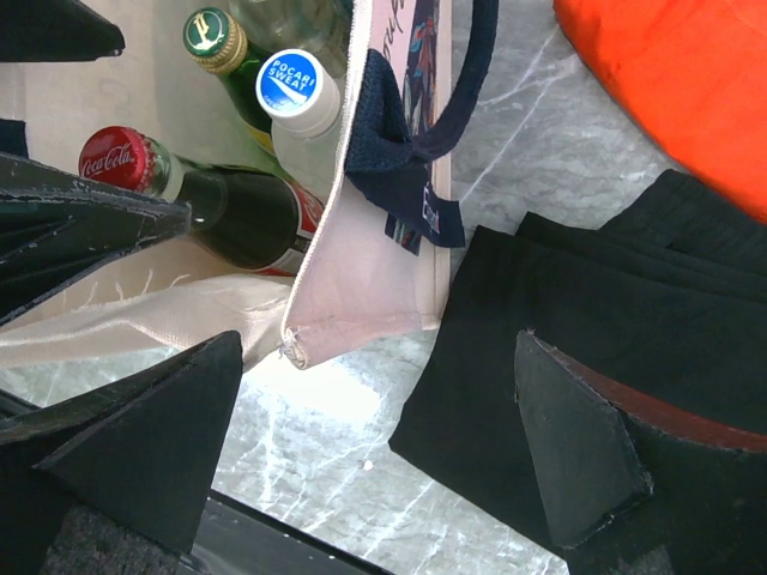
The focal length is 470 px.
(1) Facing the same way as the lens, would the black cloth at (664, 320) be off to your left or right?
Solution: right
(2) Swinging the camera left or right would put the black cloth at (664, 320) closer to the centre of view. Which is it?
Solution: right
